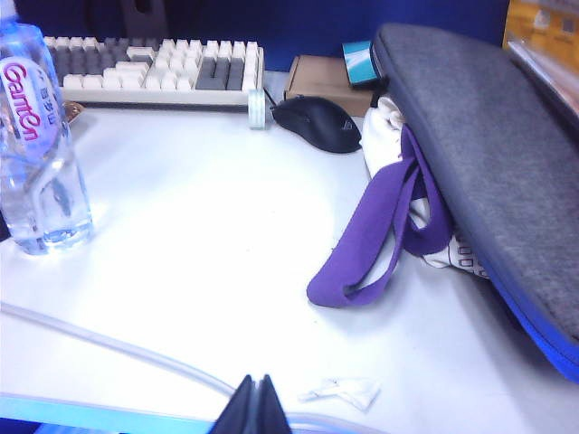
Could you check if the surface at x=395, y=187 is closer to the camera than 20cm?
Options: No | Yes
No
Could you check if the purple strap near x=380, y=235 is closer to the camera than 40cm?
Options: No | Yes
Yes
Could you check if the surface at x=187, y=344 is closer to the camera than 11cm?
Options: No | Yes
No
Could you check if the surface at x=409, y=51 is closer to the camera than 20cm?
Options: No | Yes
No
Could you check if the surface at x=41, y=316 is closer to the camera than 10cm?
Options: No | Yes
No
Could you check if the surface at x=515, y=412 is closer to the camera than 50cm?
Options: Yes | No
Yes
